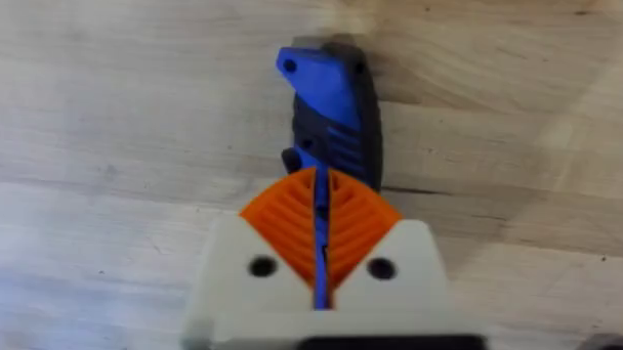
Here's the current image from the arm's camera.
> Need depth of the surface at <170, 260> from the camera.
31.8 cm
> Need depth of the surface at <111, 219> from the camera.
30.0 cm
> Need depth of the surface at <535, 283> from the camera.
30.1 cm
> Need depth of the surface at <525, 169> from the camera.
25.2 cm
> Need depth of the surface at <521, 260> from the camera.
29.1 cm
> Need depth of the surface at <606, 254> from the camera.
28.2 cm
